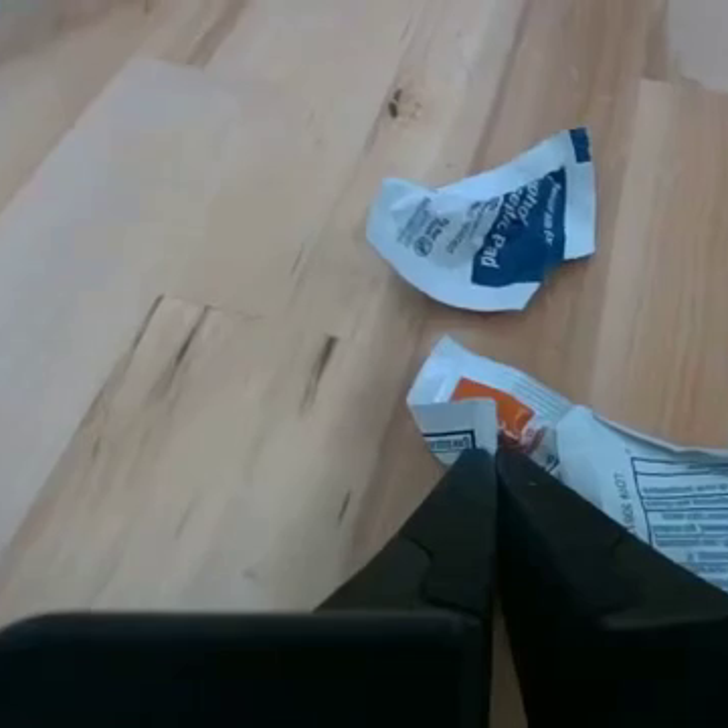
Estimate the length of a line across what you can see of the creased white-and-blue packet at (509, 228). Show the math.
Real span ~ 4.6 cm
Endpoints: (388, 263), (594, 205)
Span in the image = sqrt((594 - 388)**2 + (263 - 205)**2) = 214 px
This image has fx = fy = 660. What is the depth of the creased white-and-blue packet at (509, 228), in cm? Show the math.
Depth = focal length * real span / span in the image = 660 * 4.6 / 214 = 14.2 cm
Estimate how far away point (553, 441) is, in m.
0.111
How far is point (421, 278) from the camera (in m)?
0.129
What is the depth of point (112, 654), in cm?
3.5
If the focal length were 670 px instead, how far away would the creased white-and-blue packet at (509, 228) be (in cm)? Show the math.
Depth = focal length * real span / span in the image = 670 * 4.6 / 214 = 14.4 cm
